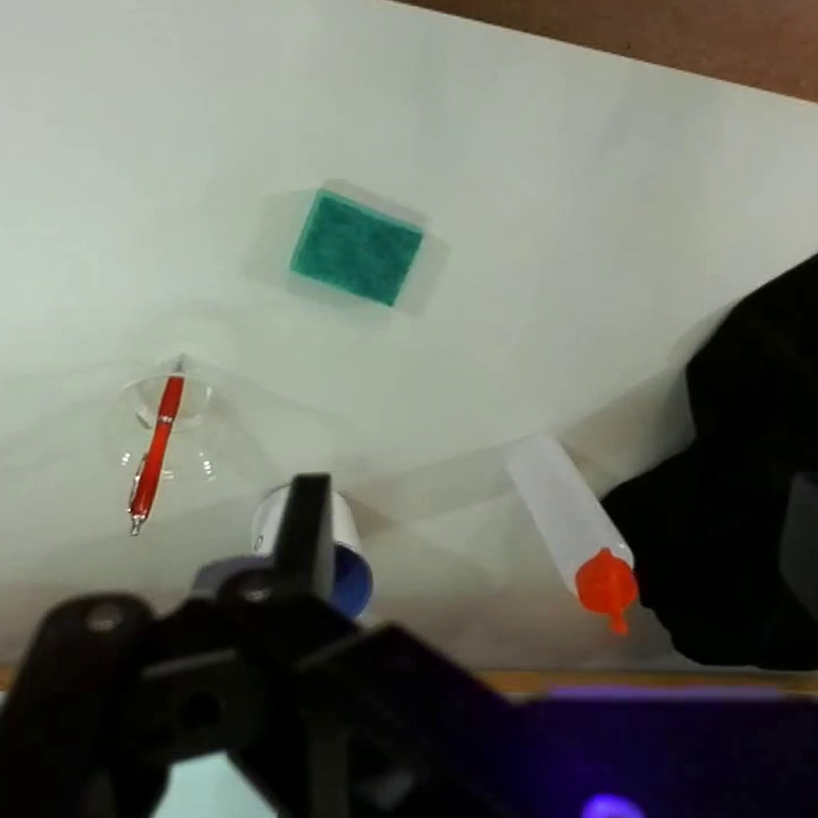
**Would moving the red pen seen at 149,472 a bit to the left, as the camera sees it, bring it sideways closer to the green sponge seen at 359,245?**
no

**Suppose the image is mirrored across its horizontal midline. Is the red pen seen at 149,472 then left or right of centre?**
left

